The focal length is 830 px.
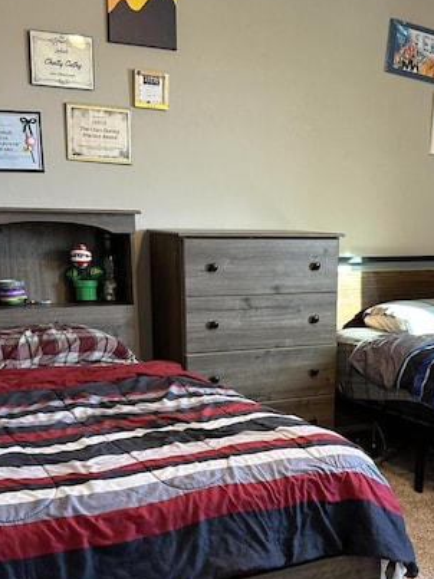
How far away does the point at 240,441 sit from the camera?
2.26 m

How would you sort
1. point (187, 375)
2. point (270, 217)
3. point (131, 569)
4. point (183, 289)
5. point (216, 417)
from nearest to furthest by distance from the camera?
point (131, 569) → point (216, 417) → point (187, 375) → point (183, 289) → point (270, 217)

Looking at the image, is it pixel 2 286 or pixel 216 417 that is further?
pixel 2 286

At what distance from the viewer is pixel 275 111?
4.50 m

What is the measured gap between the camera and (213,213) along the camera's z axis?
4396mm

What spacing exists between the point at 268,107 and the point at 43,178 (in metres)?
1.24

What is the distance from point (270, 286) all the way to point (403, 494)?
1172 millimetres

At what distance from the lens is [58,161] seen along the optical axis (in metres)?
4.06

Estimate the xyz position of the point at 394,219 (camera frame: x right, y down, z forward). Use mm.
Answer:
(1046, -411, 4882)

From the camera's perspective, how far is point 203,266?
12.5 feet

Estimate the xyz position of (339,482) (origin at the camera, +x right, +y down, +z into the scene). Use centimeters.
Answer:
(32, 51, 212)

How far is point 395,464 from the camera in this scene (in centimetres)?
421

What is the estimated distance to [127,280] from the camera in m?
4.12

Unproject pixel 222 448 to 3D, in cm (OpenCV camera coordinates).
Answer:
(1, 43, 221)

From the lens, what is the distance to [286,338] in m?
4.03

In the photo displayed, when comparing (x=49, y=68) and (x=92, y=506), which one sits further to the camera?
(x=49, y=68)

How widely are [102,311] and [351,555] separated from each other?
2.17 meters

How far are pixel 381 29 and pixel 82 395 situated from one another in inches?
114

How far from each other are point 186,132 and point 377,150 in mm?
1164

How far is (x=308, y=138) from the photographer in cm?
460

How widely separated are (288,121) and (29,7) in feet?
4.49

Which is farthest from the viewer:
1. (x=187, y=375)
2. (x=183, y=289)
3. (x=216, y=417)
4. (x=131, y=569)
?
(x=183, y=289)

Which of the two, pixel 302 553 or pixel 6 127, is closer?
pixel 302 553
